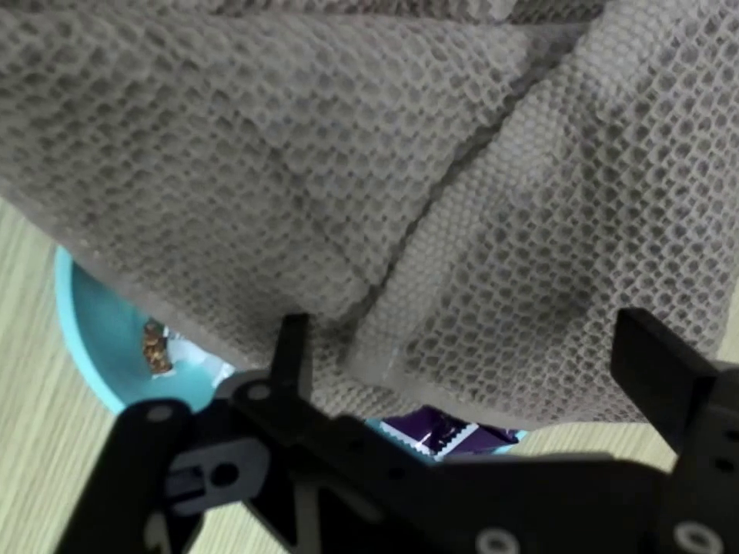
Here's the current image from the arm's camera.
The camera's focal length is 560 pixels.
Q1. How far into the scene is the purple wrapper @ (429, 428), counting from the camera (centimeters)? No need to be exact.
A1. 23 centimeters.

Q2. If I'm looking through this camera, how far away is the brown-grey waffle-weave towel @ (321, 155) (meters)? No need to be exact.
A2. 0.13 meters.

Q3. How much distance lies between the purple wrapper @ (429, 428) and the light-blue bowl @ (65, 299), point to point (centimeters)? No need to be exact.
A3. 14 centimeters.

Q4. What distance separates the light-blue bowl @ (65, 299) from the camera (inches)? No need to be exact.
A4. 6 inches.

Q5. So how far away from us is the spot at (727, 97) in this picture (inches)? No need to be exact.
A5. 6 inches.

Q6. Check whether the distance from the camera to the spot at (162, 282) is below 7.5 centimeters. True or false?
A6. False.

